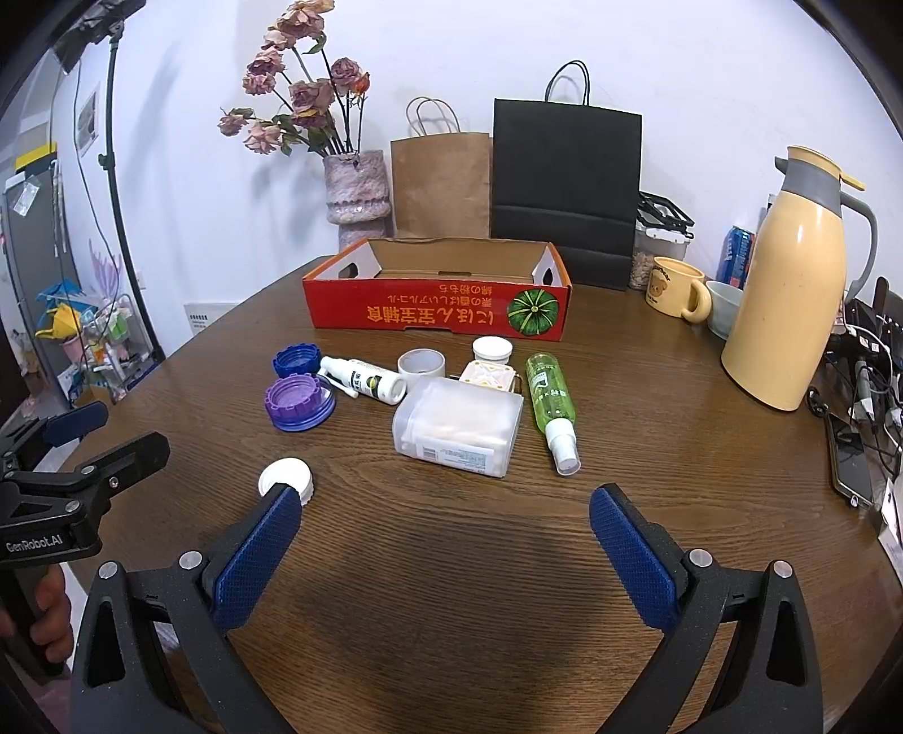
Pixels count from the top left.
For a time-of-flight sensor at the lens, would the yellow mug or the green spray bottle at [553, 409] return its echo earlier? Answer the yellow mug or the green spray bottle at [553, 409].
The green spray bottle
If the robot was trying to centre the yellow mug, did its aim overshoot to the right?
No
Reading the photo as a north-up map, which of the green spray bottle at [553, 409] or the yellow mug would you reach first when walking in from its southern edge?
The green spray bottle
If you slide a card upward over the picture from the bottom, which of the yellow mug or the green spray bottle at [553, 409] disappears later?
The yellow mug
